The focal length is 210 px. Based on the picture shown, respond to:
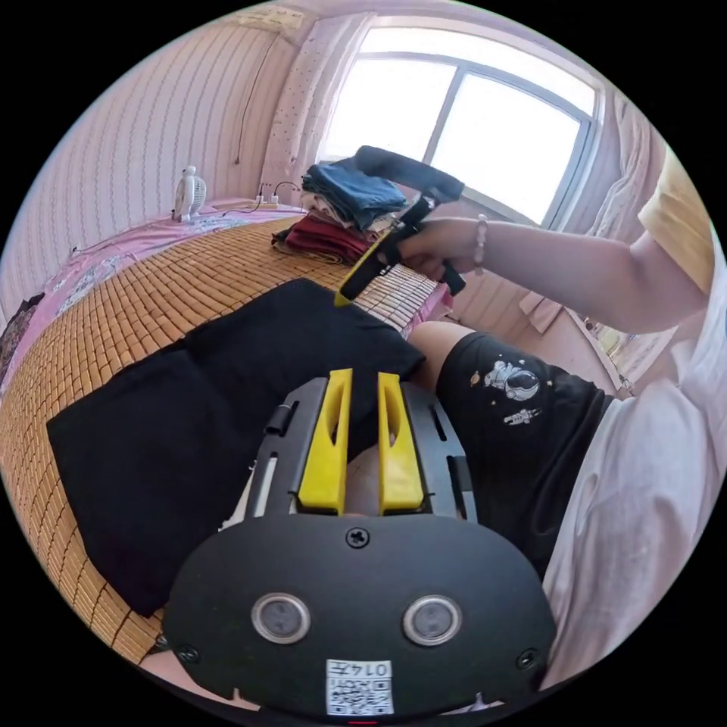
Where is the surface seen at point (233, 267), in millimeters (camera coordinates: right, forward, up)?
(-360, 476, 279)

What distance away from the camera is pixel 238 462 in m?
0.194

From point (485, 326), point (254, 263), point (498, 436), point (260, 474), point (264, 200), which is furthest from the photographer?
point (485, 326)

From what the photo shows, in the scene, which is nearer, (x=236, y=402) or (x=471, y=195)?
(x=236, y=402)

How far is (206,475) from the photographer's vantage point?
6.74 inches

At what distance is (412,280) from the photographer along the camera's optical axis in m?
0.653

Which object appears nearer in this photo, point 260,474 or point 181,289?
point 260,474

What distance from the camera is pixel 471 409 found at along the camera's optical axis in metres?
0.265

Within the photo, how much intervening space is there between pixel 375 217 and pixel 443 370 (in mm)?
550

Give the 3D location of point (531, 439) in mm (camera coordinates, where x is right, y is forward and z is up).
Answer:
(188, 191, -79)

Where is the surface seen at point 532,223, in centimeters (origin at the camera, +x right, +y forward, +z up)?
(122.3, 103.5, 107.6)

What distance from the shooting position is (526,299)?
4.186 feet

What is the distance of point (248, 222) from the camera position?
79.1 cm

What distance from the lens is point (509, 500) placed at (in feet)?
0.584

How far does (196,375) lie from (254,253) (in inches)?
20.06

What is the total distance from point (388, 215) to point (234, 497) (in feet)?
2.758

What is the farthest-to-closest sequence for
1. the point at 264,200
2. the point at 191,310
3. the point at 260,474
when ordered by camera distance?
the point at 264,200 → the point at 191,310 → the point at 260,474

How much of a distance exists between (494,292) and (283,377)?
1.738m

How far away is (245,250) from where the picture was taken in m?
0.566

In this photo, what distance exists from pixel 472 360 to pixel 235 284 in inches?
20.43

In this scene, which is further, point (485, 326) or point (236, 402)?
point (485, 326)

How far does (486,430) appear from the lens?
23.7 centimetres

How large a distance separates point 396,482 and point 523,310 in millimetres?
1802
